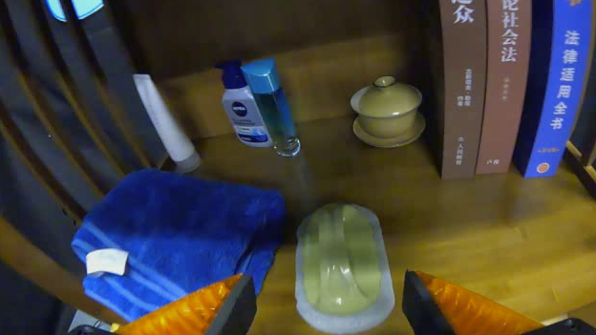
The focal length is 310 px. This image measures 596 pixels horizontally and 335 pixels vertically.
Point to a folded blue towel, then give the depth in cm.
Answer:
[176, 239], 24.4 cm

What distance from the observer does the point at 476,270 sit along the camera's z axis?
0.21 m

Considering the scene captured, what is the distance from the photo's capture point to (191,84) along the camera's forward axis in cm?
42.9

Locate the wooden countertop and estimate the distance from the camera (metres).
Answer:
(514, 239), 0.214 metres

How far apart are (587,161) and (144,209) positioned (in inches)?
17.26

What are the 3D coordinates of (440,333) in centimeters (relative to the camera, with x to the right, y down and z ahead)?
(4.5, 6.4, 8.2)

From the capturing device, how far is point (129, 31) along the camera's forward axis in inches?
14.23

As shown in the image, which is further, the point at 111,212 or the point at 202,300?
the point at 111,212

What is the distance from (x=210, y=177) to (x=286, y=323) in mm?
249

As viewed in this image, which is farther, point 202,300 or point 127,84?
point 127,84

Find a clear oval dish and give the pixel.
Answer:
[343, 269]

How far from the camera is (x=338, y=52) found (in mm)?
370

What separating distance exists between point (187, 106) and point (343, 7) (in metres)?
0.28

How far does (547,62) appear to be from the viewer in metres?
0.17

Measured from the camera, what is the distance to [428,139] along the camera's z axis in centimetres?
34.6

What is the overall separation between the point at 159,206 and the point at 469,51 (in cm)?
30.3

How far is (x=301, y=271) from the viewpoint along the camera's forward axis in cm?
23.0

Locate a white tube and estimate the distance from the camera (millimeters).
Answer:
(167,123), 388 millimeters

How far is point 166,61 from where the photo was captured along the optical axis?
403 mm

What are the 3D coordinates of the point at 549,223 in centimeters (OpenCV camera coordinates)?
(22.2, 6.2, 20.9)

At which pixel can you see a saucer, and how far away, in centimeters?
(393, 142), 34.2 centimeters

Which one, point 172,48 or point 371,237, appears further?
point 172,48
